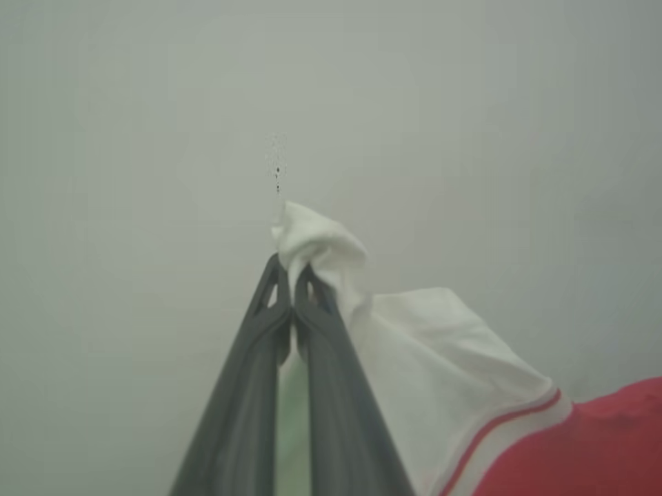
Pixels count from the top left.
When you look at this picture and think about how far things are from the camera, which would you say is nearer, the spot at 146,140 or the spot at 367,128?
The spot at 146,140
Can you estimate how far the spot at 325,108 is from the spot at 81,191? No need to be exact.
Approx. 33cm
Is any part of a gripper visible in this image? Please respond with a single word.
Yes
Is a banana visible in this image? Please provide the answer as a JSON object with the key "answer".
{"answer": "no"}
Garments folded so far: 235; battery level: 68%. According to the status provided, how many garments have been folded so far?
A total of 235 garments have been folded so far.
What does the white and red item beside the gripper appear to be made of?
It appears to be made of fabric.
